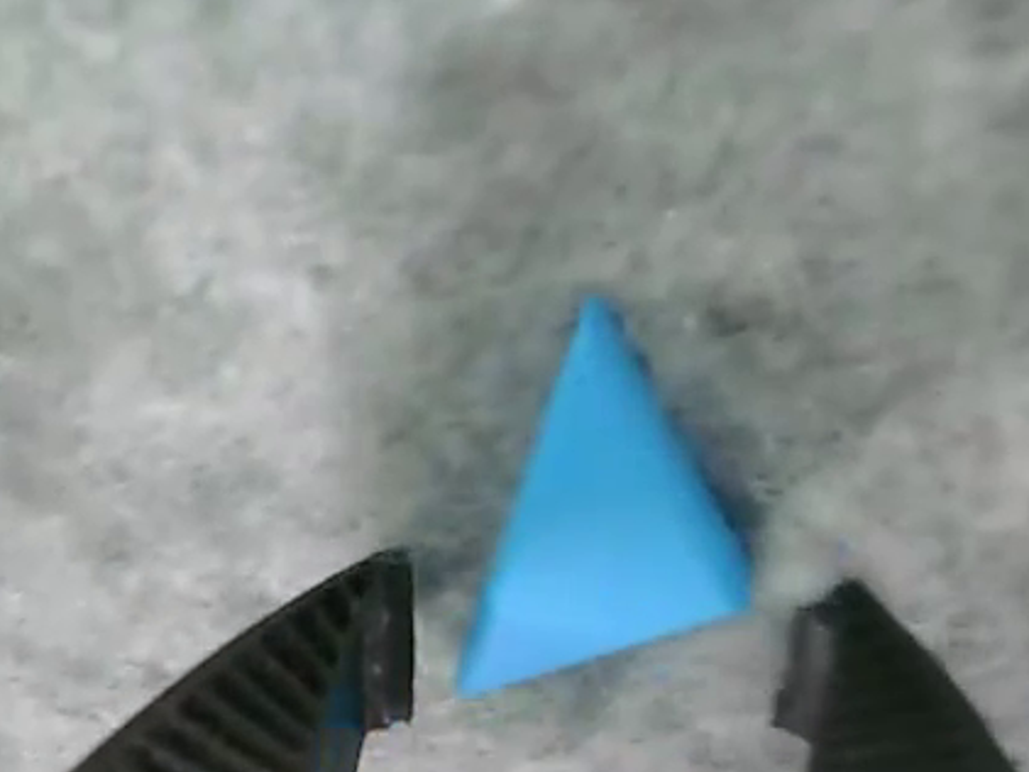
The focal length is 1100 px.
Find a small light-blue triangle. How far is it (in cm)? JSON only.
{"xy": [604, 502], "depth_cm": 10.5}
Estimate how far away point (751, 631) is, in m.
0.120
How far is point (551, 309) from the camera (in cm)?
10.0
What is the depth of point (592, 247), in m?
0.097
